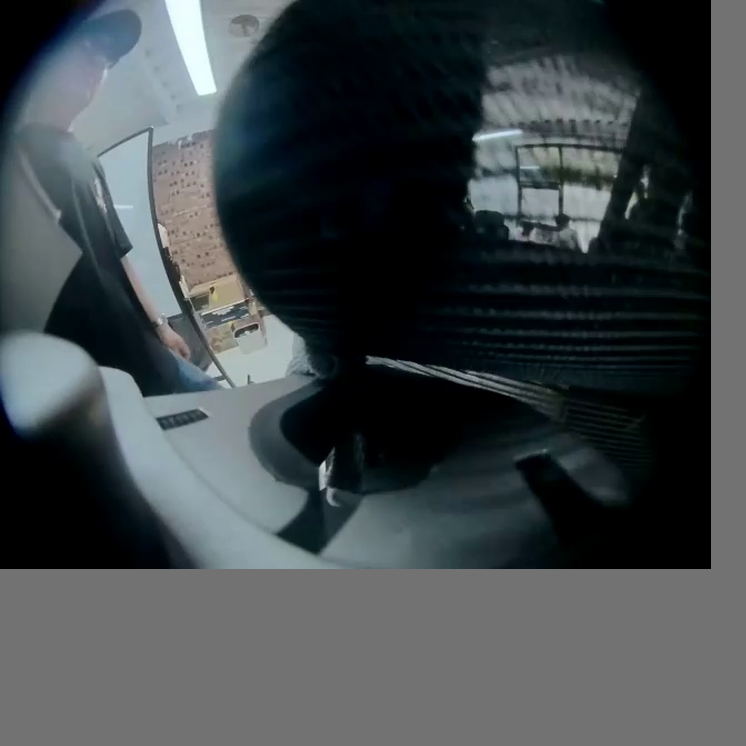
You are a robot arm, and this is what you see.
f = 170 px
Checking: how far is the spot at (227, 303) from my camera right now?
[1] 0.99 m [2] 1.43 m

[2]

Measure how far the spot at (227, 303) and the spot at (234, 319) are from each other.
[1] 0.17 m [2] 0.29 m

[1]

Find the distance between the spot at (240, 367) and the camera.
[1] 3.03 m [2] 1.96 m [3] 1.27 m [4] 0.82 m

[3]

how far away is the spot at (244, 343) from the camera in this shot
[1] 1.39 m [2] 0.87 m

[1]

